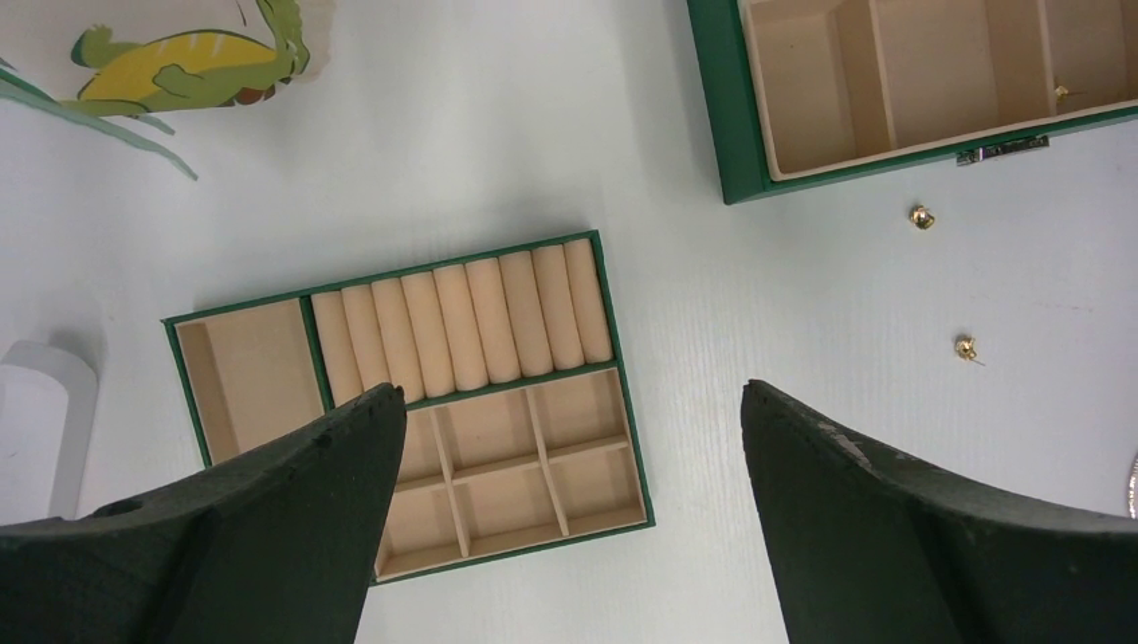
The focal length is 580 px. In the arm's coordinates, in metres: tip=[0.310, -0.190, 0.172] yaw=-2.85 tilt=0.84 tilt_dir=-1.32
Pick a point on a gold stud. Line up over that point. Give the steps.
Gold stud: at (921, 213)
Going straight down, the gripper lands at: (561, 347)
Offset right in the picture ≈ 0.195 m
Offset up in the picture ≈ 0.069 m
Picture right, in the arm's axes = (cos(yaw), sin(yaw)) = (cos(-2.85), sin(-2.85)) = (-0.958, -0.287)
Picture up, in the arm's axes = (-sin(yaw), cos(yaw)) = (0.287, -0.958)
Move = offset right × picture right + offset up × picture up = 0.195 × (-0.958, -0.287) + 0.069 × (0.287, -0.958) = (-0.167, -0.122) m
New position = tip + move = (0.310, -0.190) + (-0.167, -0.122) = (0.143, -0.312) m
Length of the move = √((-0.167)² + (-0.122)²) = 0.207 m
Lined up before the move (within 0.02 m)? 0.207 ≥ 0.02, so no
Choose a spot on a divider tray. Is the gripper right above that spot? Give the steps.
Divider tray: at (255, 368)
Going straight down, the gripper lands at: (561, 347)
Offset right in the picture ≈ -0.160 m
Offset up in the picture ≈ -0.011 m
Picture right, in the arm's axes = (cos(yaw), sin(yaw)) = (cos(-2.85), sin(-2.85)) = (-0.958, -0.287)
Picture up, in the arm's axes = (-sin(yaw), cos(yaw)) = (0.287, -0.958)
Move = offset right × picture right + offset up × picture up = -0.160 × (-0.958, -0.287) + (-0.011) × (0.287, -0.958) = (0.150, 0.056) m
New position = tip + move = (0.310, -0.190) + (0.150, 0.056) = (0.460, -0.134) m
Length of the move = √(0.150² + 0.056²) = 0.160 m
Lined up (within 0.02 m)? 0.160 ≥ 0.02, so no
